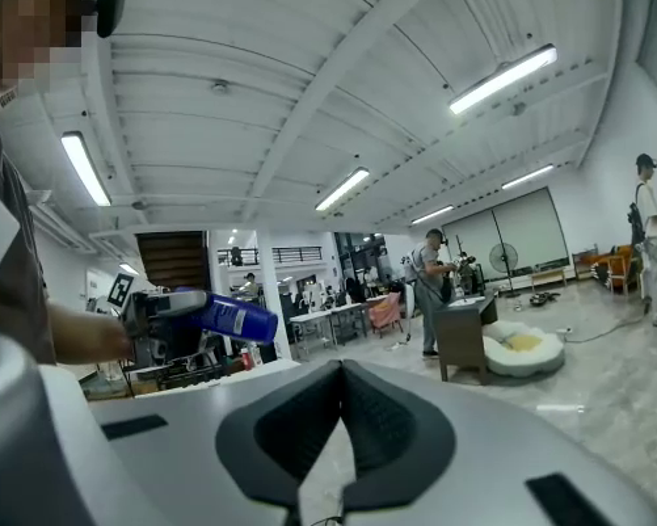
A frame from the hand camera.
(1) Quick check: how far is the spot at <521, 247> from the bottle at <226, 315>?
[A] 3.48 m [B] 10.51 m [C] 6.04 m
Solution: [C] 6.04 m
(2) If I'm looking through this camera, how far away is the bottle at <226, 315>?
[A] 0.63 m [B] 0.26 m [C] 0.40 m [D] 0.99 m
Solution: [B] 0.26 m
(3) Find the real distance, not the image one, between the spot at <457, 349> and the spot at <206, 154>.
[A] 1.72 m [B] 0.87 m [C] 3.40 m [D] 0.44 m
Solution: [C] 3.40 m
(4) From where this photo was taken, how far away is the spot at <457, 349>?
[A] 6.25 m [B] 1.56 m [C] 3.13 m
Solution: [B] 1.56 m
(5) Who's farther from the camera here, the spot at <272, 127> or the spot at <331, 324>?
[A] the spot at <272, 127> [B] the spot at <331, 324>
Solution: [B] the spot at <331, 324>
(6) Let me know the depth of the spot at <521, 247>.
[A] 5.50 m [B] 1.68 m [C] 2.50 m [D] 3.70 m
Solution: [D] 3.70 m
(7) Checking: how far is the spot at <206, 154> from my camera right now?
[A] 1.20 m [B] 1.98 m
Solution: [B] 1.98 m
(8) What's the length of the vector from the spot at <272, 127> to the spot at <331, 324>?
[A] 1.98 m [B] 3.47 m [C] 6.07 m [D] 1.13 m
Solution: [B] 3.47 m
